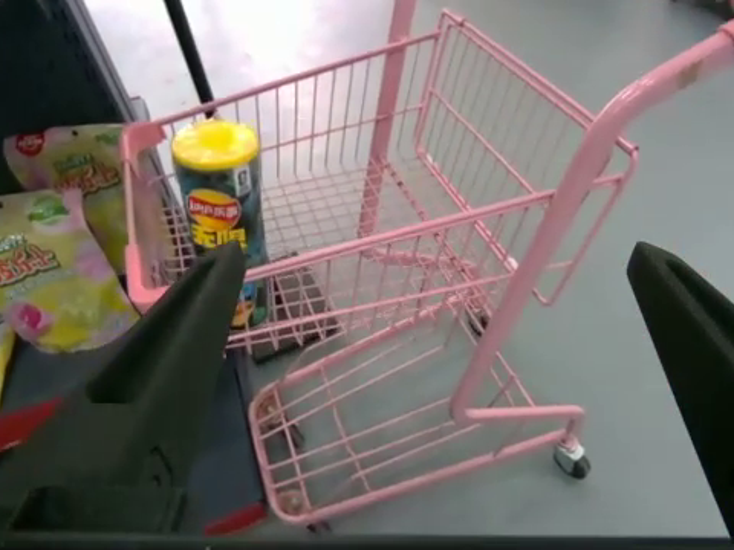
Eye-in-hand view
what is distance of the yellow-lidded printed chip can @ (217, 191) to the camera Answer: 0.41 meters
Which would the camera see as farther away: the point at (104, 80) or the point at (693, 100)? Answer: The point at (693, 100)
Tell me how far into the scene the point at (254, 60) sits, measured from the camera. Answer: 2.36 meters
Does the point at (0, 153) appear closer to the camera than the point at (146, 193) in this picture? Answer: No
